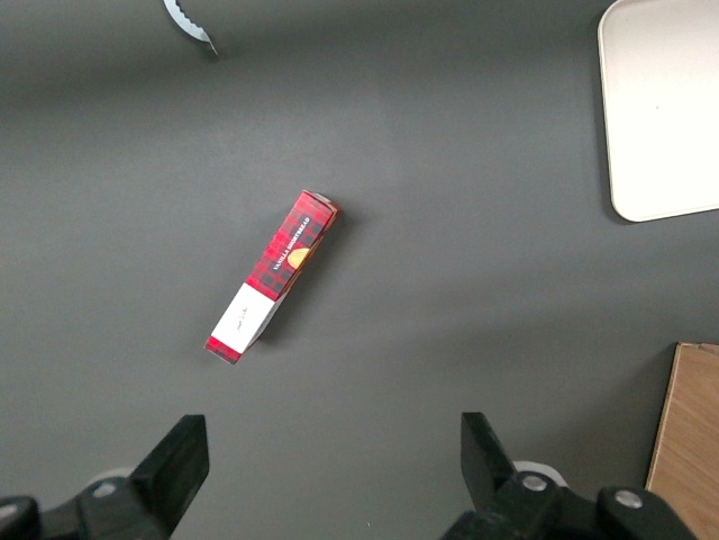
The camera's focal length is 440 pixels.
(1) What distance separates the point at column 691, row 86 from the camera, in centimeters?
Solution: 50.9 cm
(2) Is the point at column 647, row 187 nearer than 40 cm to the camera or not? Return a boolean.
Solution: false
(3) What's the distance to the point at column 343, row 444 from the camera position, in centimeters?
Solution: 59.1 cm
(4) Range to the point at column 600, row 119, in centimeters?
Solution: 51.6 cm
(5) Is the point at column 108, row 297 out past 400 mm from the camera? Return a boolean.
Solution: true
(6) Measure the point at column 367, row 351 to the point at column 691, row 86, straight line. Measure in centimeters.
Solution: 49.9 cm
